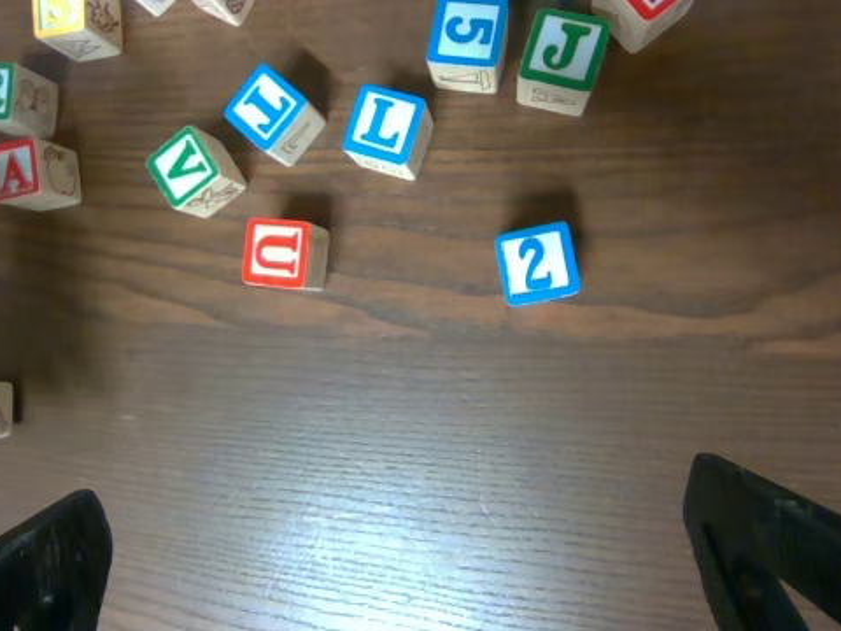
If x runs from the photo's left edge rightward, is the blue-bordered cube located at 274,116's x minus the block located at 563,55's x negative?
yes
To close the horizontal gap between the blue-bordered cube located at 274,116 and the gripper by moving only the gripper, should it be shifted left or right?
left
